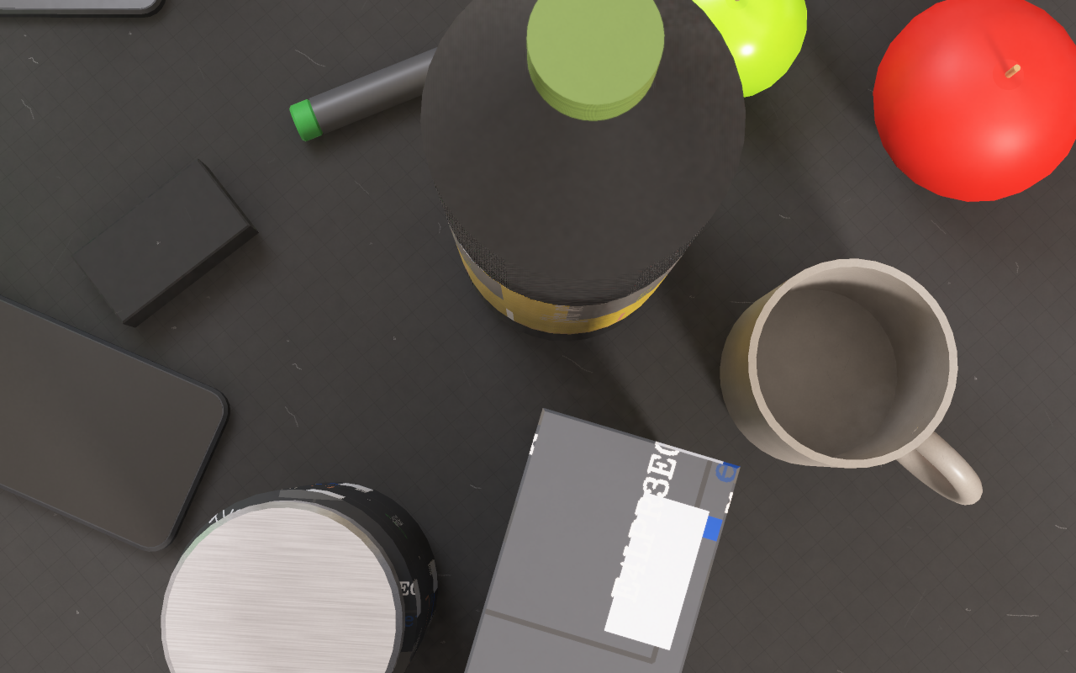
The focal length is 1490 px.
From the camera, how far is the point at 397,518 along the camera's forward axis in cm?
56.8

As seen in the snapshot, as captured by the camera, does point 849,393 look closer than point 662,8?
No

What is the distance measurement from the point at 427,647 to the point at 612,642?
22.3 centimetres

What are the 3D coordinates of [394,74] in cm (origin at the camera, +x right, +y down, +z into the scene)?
(-6.0, -11.0, 62.4)

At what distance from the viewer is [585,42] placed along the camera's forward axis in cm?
32.5

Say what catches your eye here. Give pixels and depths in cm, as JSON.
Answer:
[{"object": "mug", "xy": [848, 374], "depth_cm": 62.7}, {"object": "jar", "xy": [302, 586], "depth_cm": 48.6}]

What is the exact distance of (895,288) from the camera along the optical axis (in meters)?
0.566

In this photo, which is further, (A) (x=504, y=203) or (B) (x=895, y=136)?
(B) (x=895, y=136)

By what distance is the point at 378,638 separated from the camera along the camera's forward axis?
0.485m

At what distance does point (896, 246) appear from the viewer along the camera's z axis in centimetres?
63.5

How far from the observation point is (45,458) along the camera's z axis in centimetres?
61.9

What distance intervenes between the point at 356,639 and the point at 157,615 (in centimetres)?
17.0

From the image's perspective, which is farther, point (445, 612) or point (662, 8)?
point (445, 612)

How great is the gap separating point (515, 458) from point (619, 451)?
0.700 feet

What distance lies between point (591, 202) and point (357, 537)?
0.169 meters

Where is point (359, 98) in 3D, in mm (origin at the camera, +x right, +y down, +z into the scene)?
(-75, -99, 623)

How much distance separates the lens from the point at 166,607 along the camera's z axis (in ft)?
1.594

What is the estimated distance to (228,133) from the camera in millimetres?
638
